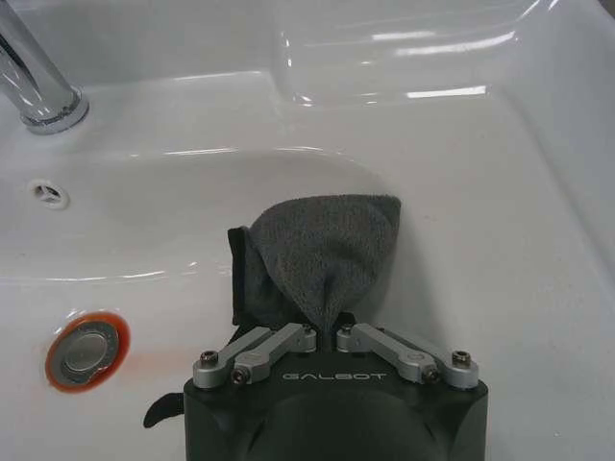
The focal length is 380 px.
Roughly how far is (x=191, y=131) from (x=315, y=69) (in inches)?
4.47

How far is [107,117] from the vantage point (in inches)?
11.97

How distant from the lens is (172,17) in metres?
0.287

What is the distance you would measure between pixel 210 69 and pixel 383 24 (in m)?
0.147

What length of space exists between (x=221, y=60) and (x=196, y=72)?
25mm

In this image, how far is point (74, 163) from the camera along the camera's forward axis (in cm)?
28.6

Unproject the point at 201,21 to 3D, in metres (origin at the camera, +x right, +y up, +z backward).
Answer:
(-0.078, 0.164, -0.289)

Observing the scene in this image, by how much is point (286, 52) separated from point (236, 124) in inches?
2.94

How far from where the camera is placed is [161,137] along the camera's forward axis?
29.3 centimetres

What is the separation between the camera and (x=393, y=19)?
294mm

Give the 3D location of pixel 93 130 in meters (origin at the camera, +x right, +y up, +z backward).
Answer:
(-0.165, 0.082, -0.296)

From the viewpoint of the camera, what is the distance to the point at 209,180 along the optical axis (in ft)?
0.951

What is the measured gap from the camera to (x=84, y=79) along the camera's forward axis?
12.59 inches

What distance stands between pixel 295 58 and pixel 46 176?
0.218 m

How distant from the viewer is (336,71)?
1.018 feet

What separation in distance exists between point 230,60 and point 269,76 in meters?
0.035

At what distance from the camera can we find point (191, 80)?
323 millimetres

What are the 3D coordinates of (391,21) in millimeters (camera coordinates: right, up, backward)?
(71, 167, -295)
